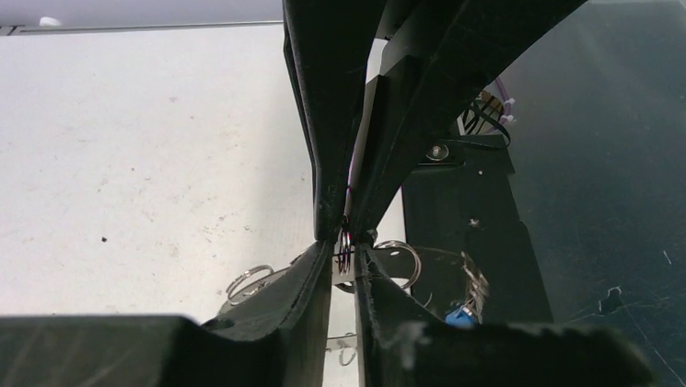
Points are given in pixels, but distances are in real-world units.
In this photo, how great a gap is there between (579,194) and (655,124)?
17.6 cm

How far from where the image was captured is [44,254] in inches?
17.65

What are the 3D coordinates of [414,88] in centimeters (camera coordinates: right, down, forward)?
(1.8, -2.6, 9.8)

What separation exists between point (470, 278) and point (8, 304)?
0.475m

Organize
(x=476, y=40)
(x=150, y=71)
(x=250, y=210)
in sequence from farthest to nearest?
1. (x=150, y=71)
2. (x=250, y=210)
3. (x=476, y=40)

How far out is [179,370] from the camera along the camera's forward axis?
31 mm

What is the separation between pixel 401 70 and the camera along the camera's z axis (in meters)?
0.107

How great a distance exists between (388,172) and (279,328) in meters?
0.064

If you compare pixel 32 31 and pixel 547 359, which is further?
pixel 32 31

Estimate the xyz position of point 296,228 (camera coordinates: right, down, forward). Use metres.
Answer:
(-0.052, 0.039, 0.448)

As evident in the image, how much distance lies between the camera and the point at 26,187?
1.665ft

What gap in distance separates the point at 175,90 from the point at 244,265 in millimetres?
325

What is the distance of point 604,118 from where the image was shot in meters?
0.521

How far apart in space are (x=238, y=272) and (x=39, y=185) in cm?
30.2

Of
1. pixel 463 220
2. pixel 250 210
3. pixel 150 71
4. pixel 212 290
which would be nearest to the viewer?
pixel 212 290

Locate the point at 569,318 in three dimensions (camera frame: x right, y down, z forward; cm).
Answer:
(21.6, 11.9, 36.7)

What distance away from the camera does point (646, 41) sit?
615 mm

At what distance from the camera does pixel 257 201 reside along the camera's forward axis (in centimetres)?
47.3

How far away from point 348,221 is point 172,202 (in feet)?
1.300

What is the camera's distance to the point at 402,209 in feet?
1.486

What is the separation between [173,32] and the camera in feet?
2.292

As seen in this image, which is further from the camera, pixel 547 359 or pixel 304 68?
pixel 304 68
